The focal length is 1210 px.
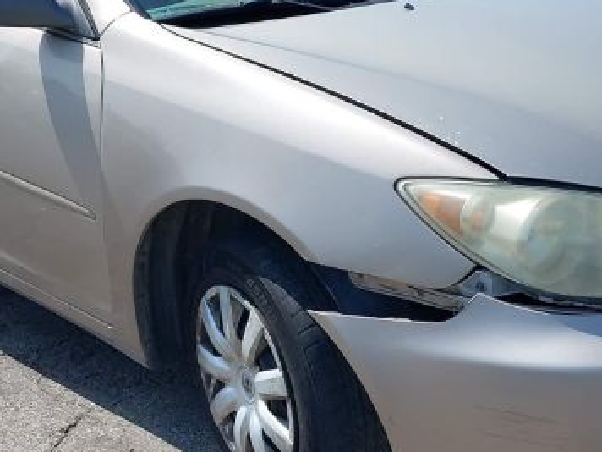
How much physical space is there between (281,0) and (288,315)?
96 cm

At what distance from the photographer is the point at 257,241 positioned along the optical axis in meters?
2.73

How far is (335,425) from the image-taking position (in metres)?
2.60

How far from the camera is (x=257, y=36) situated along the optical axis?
2.92 m

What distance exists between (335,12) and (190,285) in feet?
2.59

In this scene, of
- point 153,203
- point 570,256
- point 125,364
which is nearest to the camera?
point 570,256

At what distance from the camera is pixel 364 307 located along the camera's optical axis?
97.2 inches

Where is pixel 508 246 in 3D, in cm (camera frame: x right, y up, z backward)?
(40, -4, -232)

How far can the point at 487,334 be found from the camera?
2.30 metres

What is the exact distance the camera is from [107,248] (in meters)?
3.12

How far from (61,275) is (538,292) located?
155cm

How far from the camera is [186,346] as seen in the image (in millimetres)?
3180

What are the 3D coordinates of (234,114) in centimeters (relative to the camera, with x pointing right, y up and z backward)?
(-15, 25, -269)

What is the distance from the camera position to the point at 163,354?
127 inches

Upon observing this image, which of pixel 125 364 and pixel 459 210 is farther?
pixel 125 364

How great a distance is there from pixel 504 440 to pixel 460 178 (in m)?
0.52

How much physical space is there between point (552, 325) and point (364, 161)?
505mm

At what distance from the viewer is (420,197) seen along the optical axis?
2.38 m

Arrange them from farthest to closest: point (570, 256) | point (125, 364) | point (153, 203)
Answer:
point (125, 364)
point (153, 203)
point (570, 256)

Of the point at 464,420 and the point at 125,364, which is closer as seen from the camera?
the point at 464,420

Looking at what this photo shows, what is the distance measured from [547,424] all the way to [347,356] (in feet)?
1.46

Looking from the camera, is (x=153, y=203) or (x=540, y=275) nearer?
(x=540, y=275)

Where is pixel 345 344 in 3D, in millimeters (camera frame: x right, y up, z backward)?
(93, -245, -2505)
